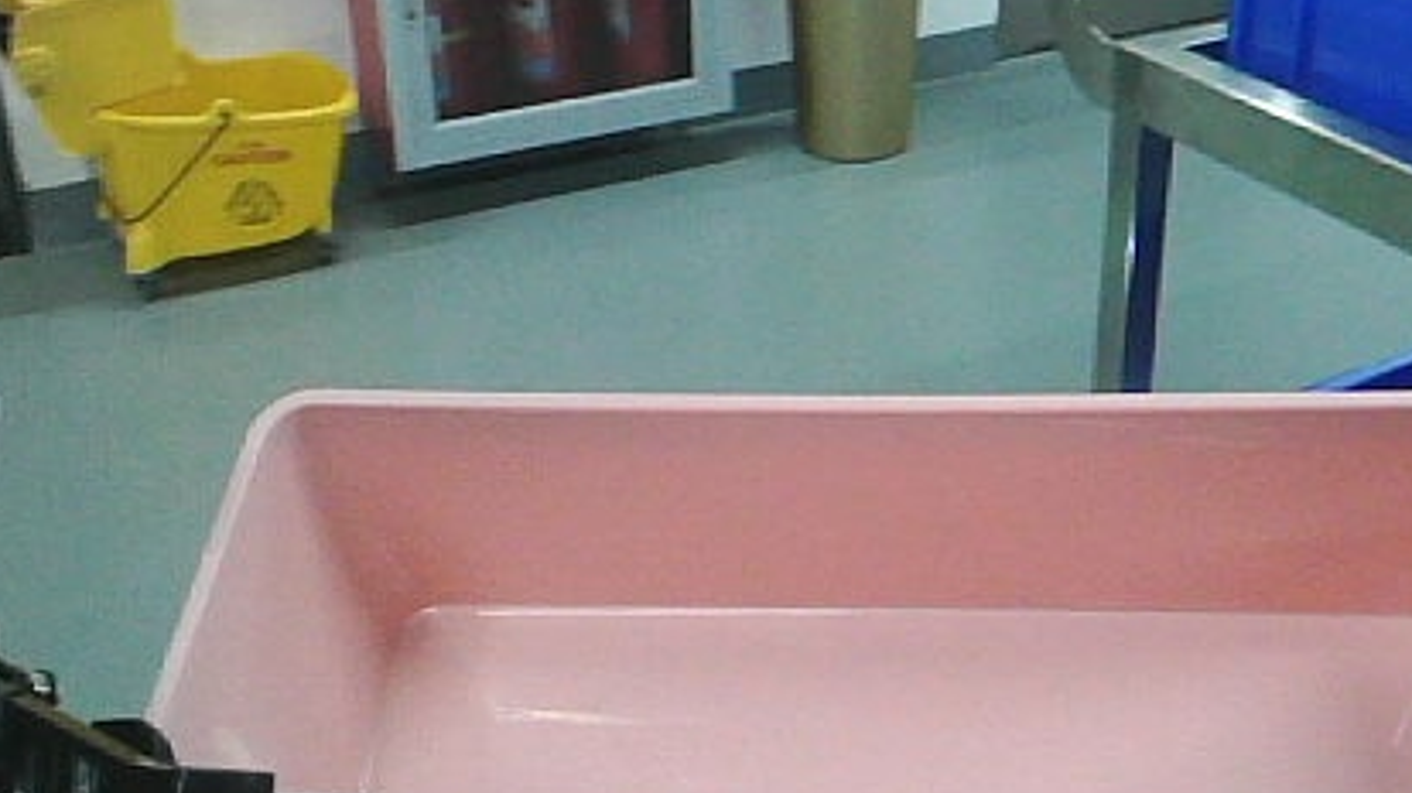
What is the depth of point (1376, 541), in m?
0.44
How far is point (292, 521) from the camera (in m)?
0.41
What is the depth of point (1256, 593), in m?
0.46
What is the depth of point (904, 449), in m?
0.41
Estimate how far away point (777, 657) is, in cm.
46.9
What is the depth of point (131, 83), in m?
2.91
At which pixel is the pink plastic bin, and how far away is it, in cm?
(736, 777), 44.9 cm
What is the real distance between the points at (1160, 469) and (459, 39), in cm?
291.1
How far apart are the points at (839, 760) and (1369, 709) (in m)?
0.14
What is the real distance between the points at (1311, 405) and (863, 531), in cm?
12.1
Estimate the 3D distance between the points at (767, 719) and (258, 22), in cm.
309.1
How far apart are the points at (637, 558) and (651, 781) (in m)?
0.06
